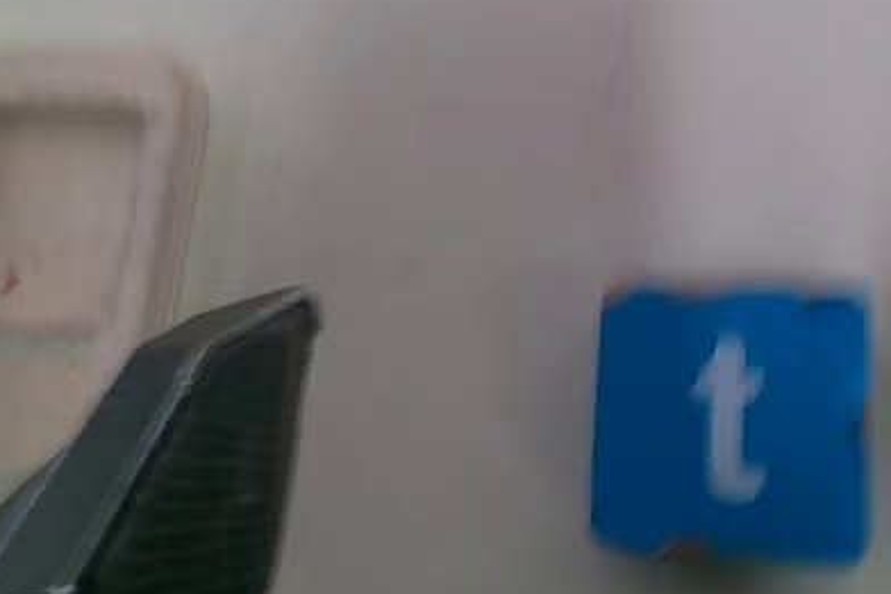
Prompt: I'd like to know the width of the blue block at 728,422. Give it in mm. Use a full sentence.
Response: The true width of the blue block at 728,422 is 29 millimeters.

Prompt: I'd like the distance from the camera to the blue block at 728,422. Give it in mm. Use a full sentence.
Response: The camera is separated from the blue block at 728,422 by 98 millimeters.

